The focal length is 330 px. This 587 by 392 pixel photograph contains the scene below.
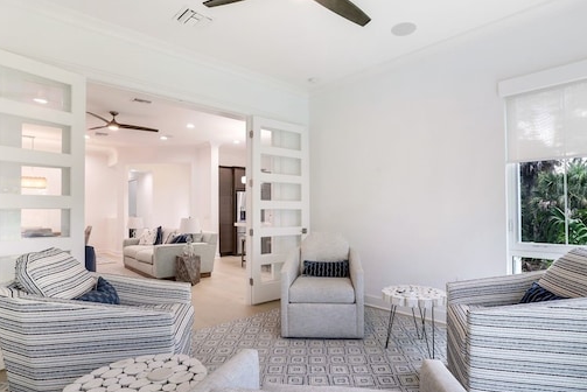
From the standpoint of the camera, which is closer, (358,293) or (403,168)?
(358,293)

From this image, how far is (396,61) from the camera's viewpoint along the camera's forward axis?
3.76 meters

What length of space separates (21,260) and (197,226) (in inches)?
187

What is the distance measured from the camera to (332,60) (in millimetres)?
3813

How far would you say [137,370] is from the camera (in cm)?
130

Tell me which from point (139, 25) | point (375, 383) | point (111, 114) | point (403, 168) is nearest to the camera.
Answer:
point (375, 383)

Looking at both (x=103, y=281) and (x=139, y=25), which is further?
(x=139, y=25)

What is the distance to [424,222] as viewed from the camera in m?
3.49

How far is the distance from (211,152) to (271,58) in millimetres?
4226

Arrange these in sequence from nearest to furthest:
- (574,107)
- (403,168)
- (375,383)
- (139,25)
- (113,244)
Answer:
(375,383), (574,107), (139,25), (403,168), (113,244)

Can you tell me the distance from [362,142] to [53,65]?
316 cm

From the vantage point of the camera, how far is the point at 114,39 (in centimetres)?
322

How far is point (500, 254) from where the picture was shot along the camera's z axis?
9.59ft

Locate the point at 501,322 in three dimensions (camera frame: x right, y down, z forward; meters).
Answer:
(1.07, 0.65, 1.61)

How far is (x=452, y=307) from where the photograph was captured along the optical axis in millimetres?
2168

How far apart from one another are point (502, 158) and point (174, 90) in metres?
3.32

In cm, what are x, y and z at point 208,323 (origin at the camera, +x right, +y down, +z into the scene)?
(-88, 133, 339)

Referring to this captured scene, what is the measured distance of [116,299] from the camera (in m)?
2.18

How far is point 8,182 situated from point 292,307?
2.45 meters

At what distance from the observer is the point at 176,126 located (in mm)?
6381

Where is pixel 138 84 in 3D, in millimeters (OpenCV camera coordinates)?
(-1510, -1083, 3340)

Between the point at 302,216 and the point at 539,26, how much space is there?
3.22 m
